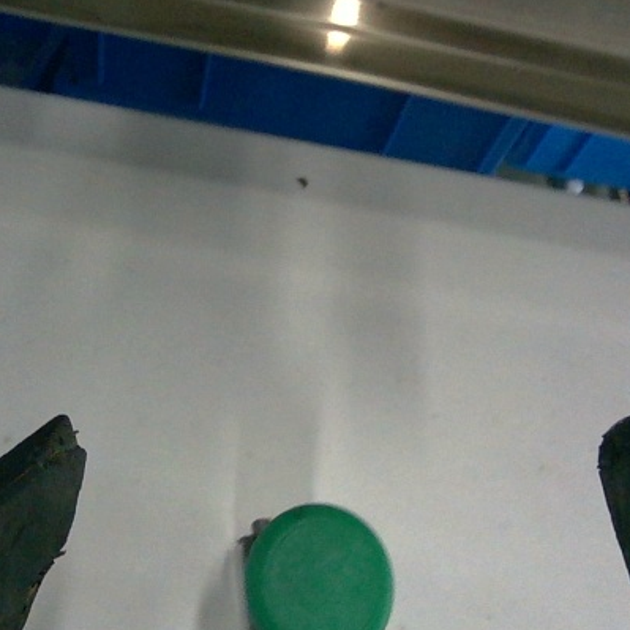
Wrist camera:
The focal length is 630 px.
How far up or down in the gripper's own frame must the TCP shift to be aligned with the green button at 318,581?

67 mm down

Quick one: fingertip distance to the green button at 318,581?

71 mm

